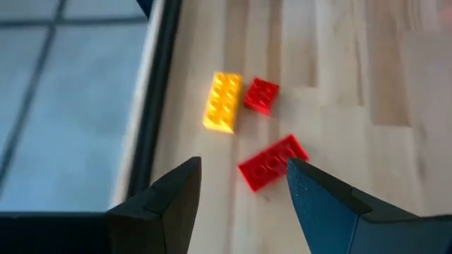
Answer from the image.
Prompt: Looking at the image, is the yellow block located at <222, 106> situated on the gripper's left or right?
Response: Left

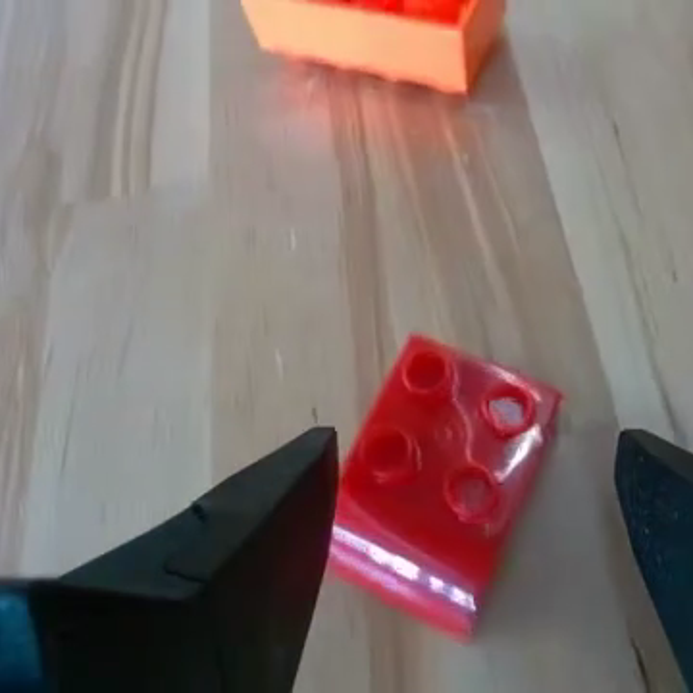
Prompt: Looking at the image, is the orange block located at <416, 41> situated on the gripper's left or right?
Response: Left

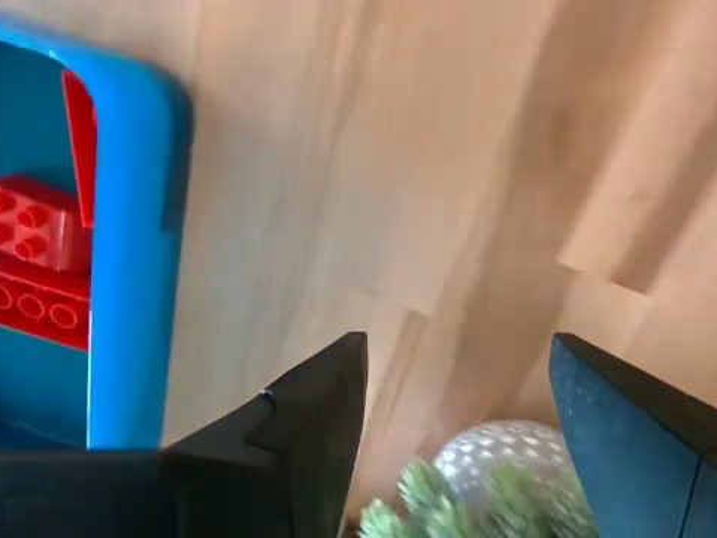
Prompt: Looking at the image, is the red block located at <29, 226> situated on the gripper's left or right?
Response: Left

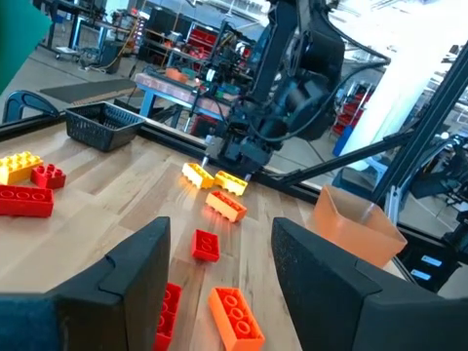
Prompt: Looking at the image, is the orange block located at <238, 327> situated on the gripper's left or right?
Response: Right

